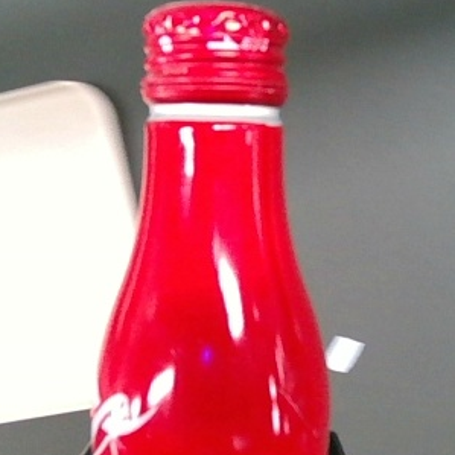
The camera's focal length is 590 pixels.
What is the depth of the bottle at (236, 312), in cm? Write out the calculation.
Real size: about 3.9 cm
Endpoints: (113, 312), (312, 312)
Apparent size = 312 - 113 = 199 px
Distance from the camera = focal length * real size / apparent size = 590 * 3.9 / 199 = 11.6 cm
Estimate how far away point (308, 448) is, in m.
0.11
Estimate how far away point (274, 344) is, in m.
0.11
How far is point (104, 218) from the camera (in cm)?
47.6
